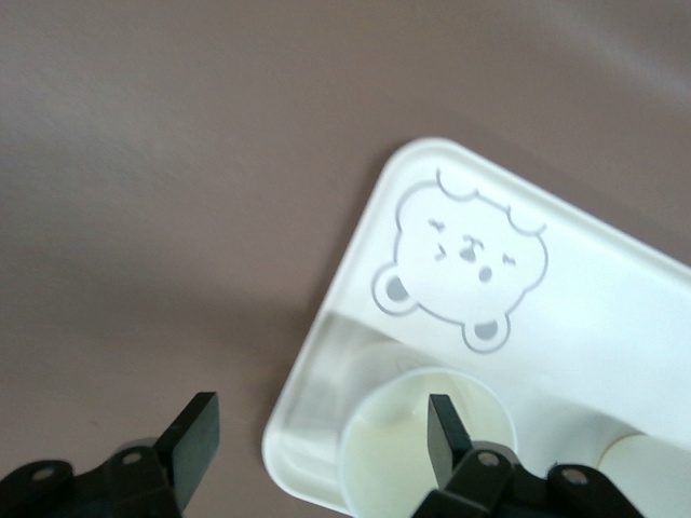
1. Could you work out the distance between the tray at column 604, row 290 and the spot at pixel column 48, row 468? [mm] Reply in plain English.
~287 mm
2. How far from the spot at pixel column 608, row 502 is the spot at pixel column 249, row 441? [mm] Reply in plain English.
It comes to 197 mm.
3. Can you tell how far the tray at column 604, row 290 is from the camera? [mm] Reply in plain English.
The tray at column 604, row 290 sits about 262 mm away.
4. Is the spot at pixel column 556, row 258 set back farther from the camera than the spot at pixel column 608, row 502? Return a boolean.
true
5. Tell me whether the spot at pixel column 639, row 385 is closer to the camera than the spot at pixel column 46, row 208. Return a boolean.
false
